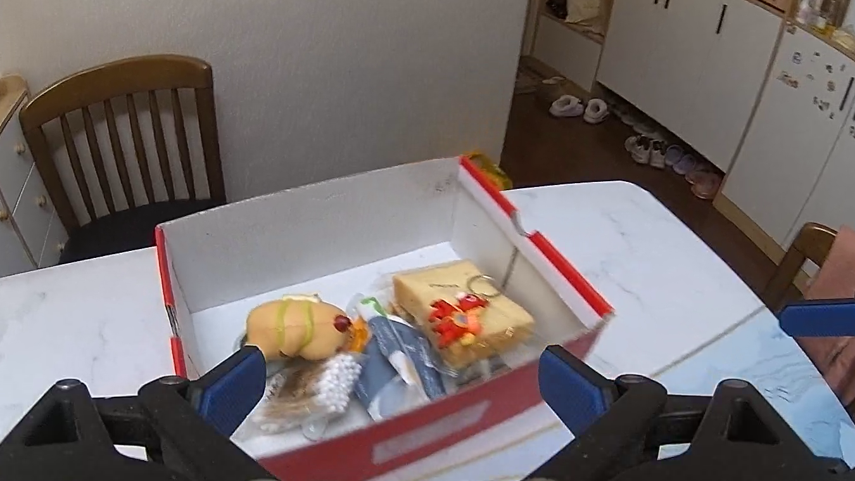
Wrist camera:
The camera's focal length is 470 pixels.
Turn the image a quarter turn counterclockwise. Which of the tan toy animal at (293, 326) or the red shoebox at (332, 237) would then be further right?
the tan toy animal
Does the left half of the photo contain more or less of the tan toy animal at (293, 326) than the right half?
more
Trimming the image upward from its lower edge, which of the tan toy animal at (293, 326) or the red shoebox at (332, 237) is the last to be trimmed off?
the red shoebox
